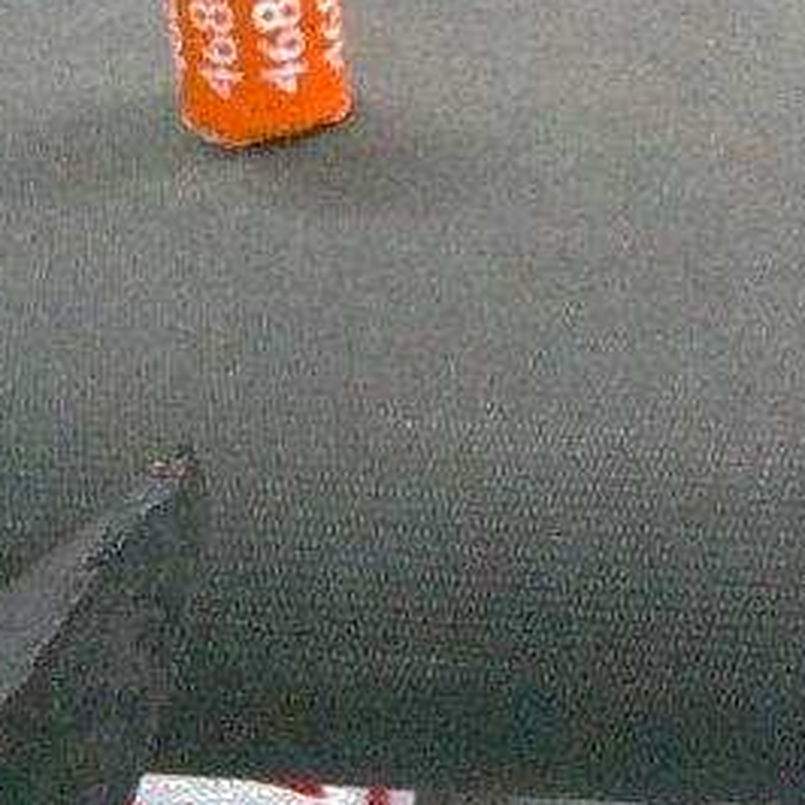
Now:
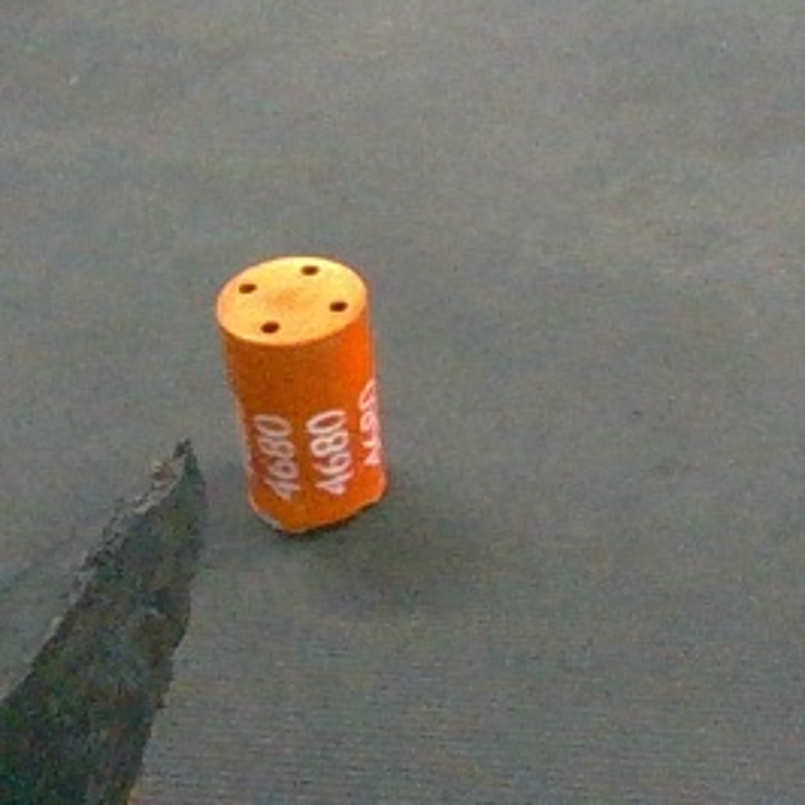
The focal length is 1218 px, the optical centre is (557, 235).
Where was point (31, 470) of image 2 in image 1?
out of view
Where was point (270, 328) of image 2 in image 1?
out of view
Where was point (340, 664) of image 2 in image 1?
[285, 252]
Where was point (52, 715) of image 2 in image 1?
on the gripper
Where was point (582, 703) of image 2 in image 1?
[591, 286]
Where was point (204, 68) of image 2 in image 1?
out of view
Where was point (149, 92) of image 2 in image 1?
out of view
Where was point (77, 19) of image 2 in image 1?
out of view
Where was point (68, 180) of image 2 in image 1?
out of view
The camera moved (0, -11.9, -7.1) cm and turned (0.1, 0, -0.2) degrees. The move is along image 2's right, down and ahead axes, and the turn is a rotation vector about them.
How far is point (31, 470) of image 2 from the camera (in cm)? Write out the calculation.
In image 1: out of view, so can't triangulate
Depth ≈ 41.4 cm
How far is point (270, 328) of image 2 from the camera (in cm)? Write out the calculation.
In image 1: out of view, so can't triangulate
Depth ≈ 35.6 cm
